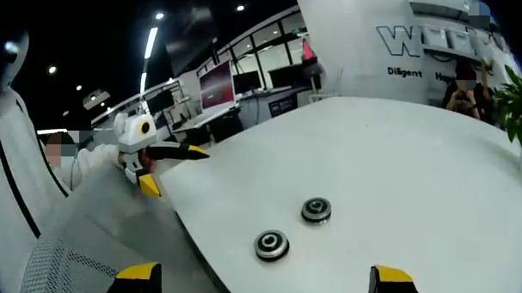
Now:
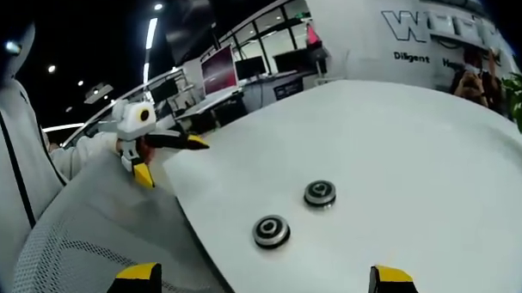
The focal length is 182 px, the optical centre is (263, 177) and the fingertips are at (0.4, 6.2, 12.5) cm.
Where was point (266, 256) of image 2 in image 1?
[267, 268]
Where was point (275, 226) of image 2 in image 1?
[276, 240]
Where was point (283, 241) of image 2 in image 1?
[283, 254]
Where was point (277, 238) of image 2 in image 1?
[277, 251]
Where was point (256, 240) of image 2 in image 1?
[258, 253]
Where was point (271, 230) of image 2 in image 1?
[272, 244]
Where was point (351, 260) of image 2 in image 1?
[347, 272]
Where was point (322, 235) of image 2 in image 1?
[319, 249]
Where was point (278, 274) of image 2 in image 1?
[279, 285]
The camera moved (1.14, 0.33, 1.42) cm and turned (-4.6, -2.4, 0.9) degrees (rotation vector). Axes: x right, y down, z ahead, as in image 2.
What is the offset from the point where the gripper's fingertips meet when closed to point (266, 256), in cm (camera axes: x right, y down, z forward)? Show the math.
In image 1: (267, 268)
Lens distortion: small
With the camera's turn undone = (267, 268) rotated by (4.6, 2.4, -0.9) degrees = (276, 250)
Parallax in x = 276 - 266 = 10 px
Pixels from centre = 276 - 263 = 13 px
Depth = (focal length * move right - pixels from centre * move ahead) / parallax = (182 * 1.14 - 13 * 1.42) / 10 = (207.48 - 18.46) / 10 = 189.02 / 10 = 18.9 cm
Right of the camera ~ 0.3 cm
Down from the camera ~ 8.7 cm
Offset = (right, down, depth) - fingertips = (0.3, 8.7, 18.9) - (0.4, 6.2, 12.5) = (-0.1, 2.5, 6.4) cm
Would closing now pinch that exact spot? no
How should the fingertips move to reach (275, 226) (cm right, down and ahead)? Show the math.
In image 1: (276, 240)
Lens distortion: small
With the camera's turn undone = (276, 240) rotated by (4.6, 2.4, -0.9) degrees = (284, 224)
Parallax in x = 284 - 275 = 9 px, too small to triangulate
Estimated depth ~ 20.0 cm
Right of the camera = (x - centre x) * depth / focal length = (275 - 263) * 20.0 / 182 = 1.3 cm
Down from the camera = (y - centre y) * depth / focal length = (226 - 177) * 20.0 / 182 = 5.4 cm
Offset = (right, down, depth) - fingertips = (1.3, 5.4, 20.0) - (0.4, 6.2, 12.5) = (0.9, -0.8, 7.5) cm
Would closing now pinch that exact spot? no
